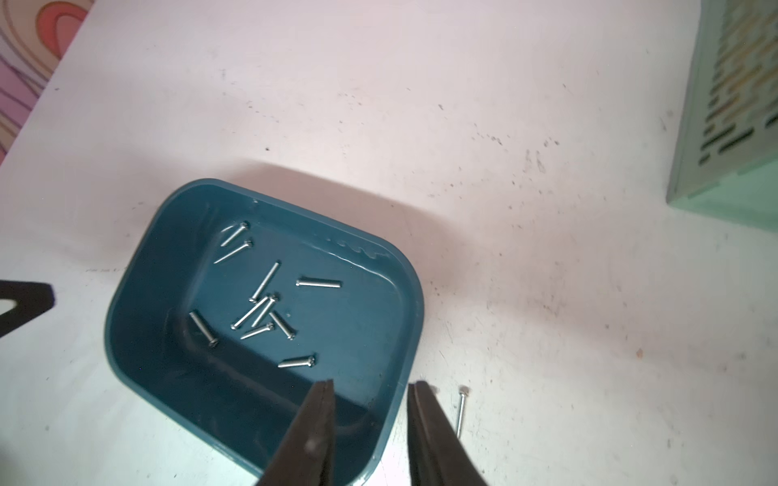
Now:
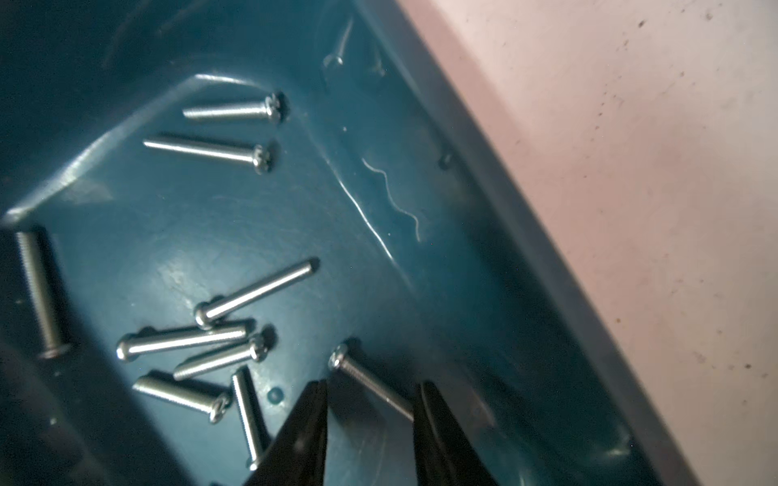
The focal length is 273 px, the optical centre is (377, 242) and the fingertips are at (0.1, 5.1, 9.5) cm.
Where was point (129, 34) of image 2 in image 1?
[199, 234]
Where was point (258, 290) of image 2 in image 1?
[265, 281]
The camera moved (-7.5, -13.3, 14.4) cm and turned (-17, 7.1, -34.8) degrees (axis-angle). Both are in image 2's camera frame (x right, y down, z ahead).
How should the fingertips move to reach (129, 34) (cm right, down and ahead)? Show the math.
Match in image 1: (199, 234)
Lens distortion: small
Corrected for the turn = (199, 234) rotated by (17, -7.1, 34.8) degrees = (195, 11)
Parallax in x = 195 - 129 = 66 px
Pixels from centre = 195 - 377 = -182 px
Depth = (focal length * move right - pixels from centre * move ahead) / parallax = (273 * (-7.5) - (-182) * 14.4) / 66 = (-2047.5 - (-2620.8)) / 66 = 573.3 / 66 = 8.7 cm
Right of the camera ~ -8.0 cm
Down from the camera ~ -6.2 cm
From the fingertips = (right, down, depth) - fingertips = (-8.0, -6.2, 8.7) - (0.1, 5.1, 9.5) = (-8.1, -11.3, -0.8) cm
Between the fingers? no
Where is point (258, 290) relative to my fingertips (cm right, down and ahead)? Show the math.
Match in image 1: (265, 281)
Lens distortion: small
Corrected for the turn = (265, 281) rotated by (17, -7.1, 34.8) degrees = (242, 114)
Parallax in y = 114 - 290 = -176 px
Pixels from centre = 114 - 242 = -128 px
Depth = (focal length * move down - pixels from centre * move ahead) / parallax = (273 * (-13.3) - (-128) * 14.4) / (-176) = (-3630.9 - (-1843.2)) / (-176) = -1787.7 / (-176) = 10.2 cm
Right of the camera = (x - centre x) * depth / focal length = (258 - 377) * 10.2 / 273 = -4.4 cm
Down from the camera = (y - centre y) * depth / focal length = (290 - 242) * 10.2 / 273 = 1.8 cm
From the fingertips = (right, down, depth) - fingertips = (-4.4, 1.8, 10.2) - (0.1, 5.1, 9.5) = (-4.5, -3.3, 0.7) cm
Between the fingers? no
